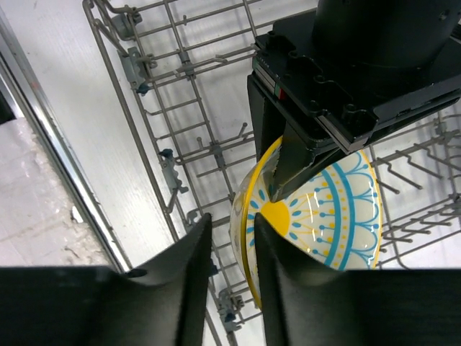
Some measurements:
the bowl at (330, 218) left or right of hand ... right
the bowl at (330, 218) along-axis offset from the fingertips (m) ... 0.03
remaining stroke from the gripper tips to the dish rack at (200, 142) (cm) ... 19
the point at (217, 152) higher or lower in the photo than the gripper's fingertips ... higher
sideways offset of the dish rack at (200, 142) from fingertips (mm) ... left 45
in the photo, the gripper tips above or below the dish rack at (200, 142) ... below
